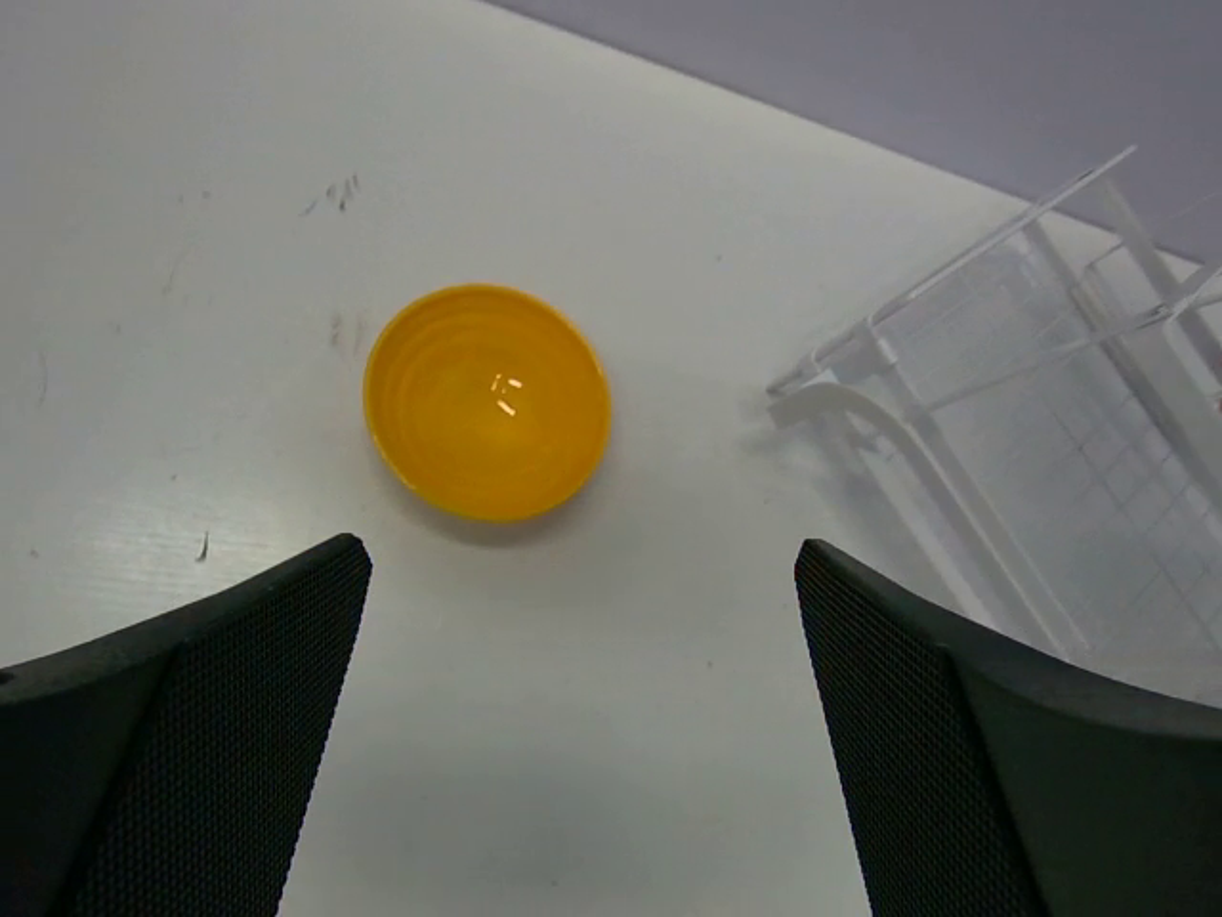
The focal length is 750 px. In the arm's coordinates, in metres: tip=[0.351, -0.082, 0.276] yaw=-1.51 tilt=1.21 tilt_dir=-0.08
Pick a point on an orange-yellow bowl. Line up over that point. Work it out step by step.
Orange-yellow bowl: pixel (485, 390)
Going straight down, the gripper lands at: (415, 638)
Error right in the image ≈ 0.023 m
Error up in the image ≈ 0.132 m
Image right, in the arm's axes = (cos(yaw), sin(yaw)) = (cos(-1.51), sin(-1.51)) = (0.061, -0.998)
Image up, in the arm's axes = (-sin(yaw), cos(yaw)) = (0.998, 0.061)
Move = error right × image right + error up × image up = 0.023 × (0.061, -0.998) + 0.132 × (0.998, 0.061) = (0.133, -0.015) m
New position = tip + move = (0.351, -0.082) + (0.133, -0.015) = (0.484, -0.097) m
Length of the move = √(0.133² + (-0.015)²) = 0.134 m
Lined up before moving (within 0.02 m)? 0.134 ≥ 0.02, so no
